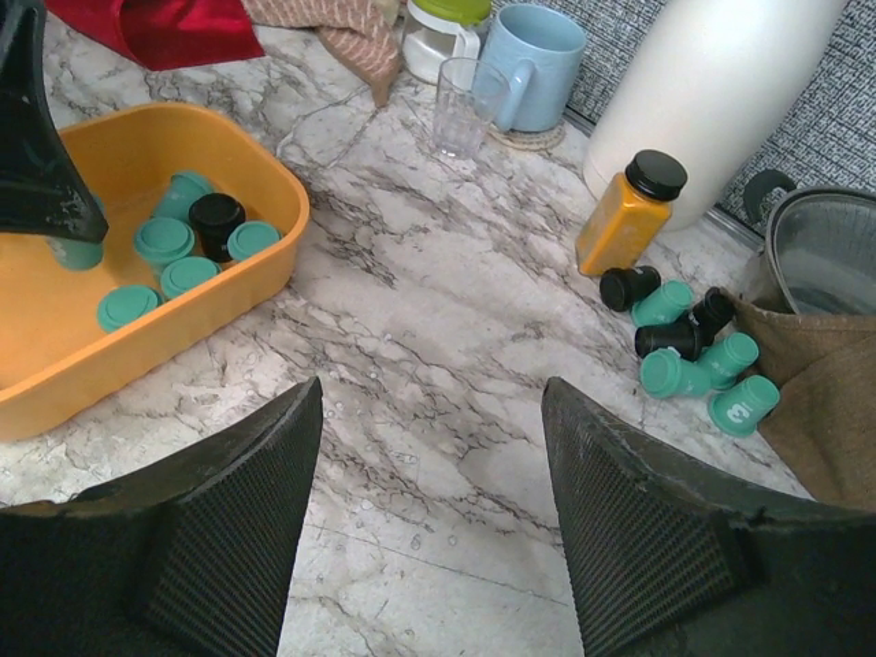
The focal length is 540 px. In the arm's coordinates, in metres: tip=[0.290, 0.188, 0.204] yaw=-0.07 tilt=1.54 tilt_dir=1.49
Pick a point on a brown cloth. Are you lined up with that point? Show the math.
Brown cloth: pixel (819, 356)
Going straight down, the gripper lands at: (362, 571)
Error right in the picture ≈ 0.284 m
Error up in the picture ≈ 0.127 m
Picture right, in the arm's axes = (cos(yaw), sin(yaw)) = (cos(-0.07), sin(-0.07)) = (0.998, -0.070)
Picture up, in the arm's axes = (-sin(yaw), cos(yaw)) = (0.070, 0.998)
Move = error right × picture right + error up × picture up = 0.284 × (0.998, -0.070) + 0.127 × (0.070, 0.998) = (0.292, 0.107) m
Goal = tip + move = (0.290, 0.188) + (0.292, 0.107) = (0.582, 0.295) m
Distance to move = √(0.292² + 0.107²) = 0.311 m
Lined up (within 0.02 m)? 0.311 ≥ 0.02, so no
